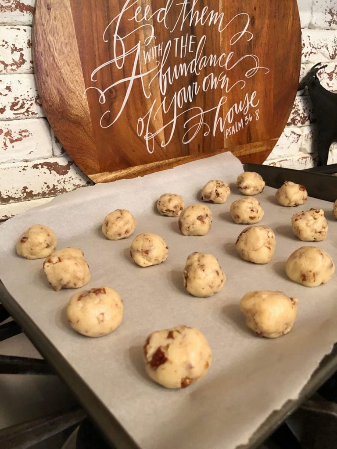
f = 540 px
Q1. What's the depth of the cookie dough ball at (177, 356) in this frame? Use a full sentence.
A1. The cookie dough ball at (177, 356) has a depth from the camera of 11.4 inches.

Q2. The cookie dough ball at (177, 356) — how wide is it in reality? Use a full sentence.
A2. Width-wise, the cookie dough ball at (177, 356) comes in at 1.4 inches.

